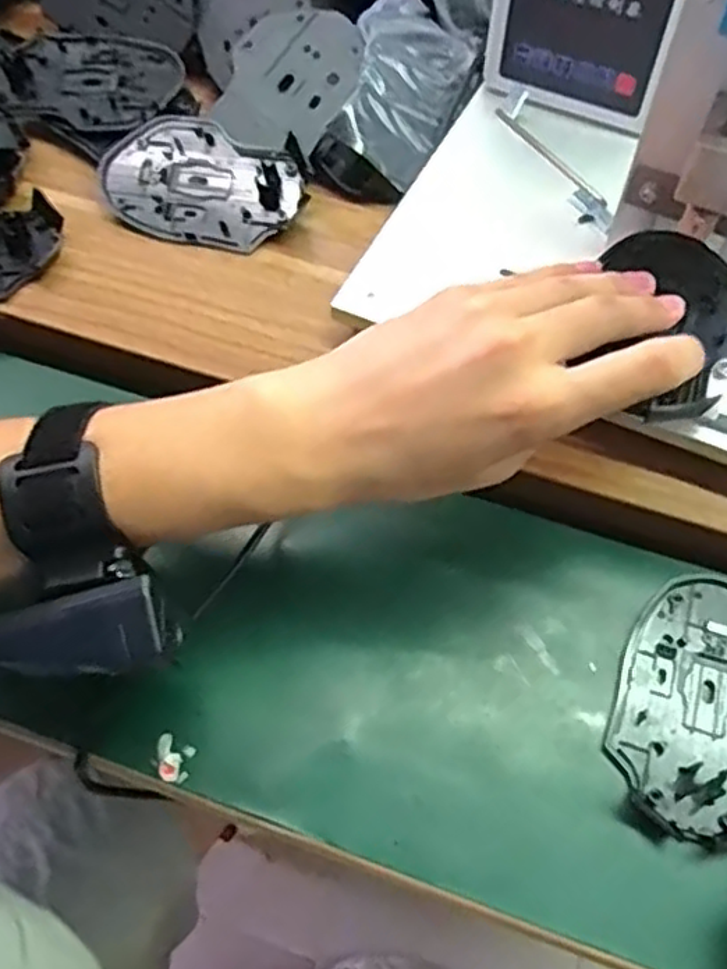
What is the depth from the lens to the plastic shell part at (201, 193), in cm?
45.2
